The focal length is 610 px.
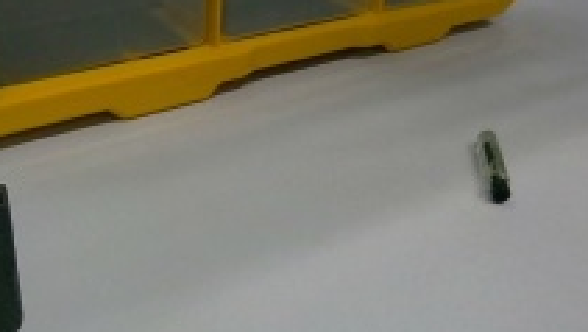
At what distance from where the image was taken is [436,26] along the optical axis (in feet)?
1.394

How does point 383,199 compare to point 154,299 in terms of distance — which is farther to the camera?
point 383,199

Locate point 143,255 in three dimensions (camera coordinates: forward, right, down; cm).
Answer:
(22.9, -5.8, 3.4)

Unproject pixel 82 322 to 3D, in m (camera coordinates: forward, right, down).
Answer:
(0.200, -0.072, 0.053)

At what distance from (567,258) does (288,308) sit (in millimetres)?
124

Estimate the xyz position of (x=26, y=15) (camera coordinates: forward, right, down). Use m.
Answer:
(0.263, -0.118, -0.066)

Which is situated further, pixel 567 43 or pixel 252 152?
pixel 567 43

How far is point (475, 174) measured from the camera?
0.985 ft

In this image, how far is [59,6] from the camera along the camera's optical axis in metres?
0.270

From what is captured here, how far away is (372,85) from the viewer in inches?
14.48

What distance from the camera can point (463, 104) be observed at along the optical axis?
0.360m

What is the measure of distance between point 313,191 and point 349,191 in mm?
17

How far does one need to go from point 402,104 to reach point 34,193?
0.672 ft

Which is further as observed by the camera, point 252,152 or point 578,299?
point 252,152

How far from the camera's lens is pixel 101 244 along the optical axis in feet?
0.758

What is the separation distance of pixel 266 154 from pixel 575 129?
0.591ft

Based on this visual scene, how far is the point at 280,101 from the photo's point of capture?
13.35 inches

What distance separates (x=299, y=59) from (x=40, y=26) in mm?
164

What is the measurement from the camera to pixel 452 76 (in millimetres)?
389

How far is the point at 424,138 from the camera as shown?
12.74 inches

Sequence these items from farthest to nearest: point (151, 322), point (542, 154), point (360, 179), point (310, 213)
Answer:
point (542, 154), point (360, 179), point (310, 213), point (151, 322)

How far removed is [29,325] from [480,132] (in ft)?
0.807

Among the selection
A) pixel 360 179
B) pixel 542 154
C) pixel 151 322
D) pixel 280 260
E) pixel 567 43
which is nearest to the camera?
pixel 151 322
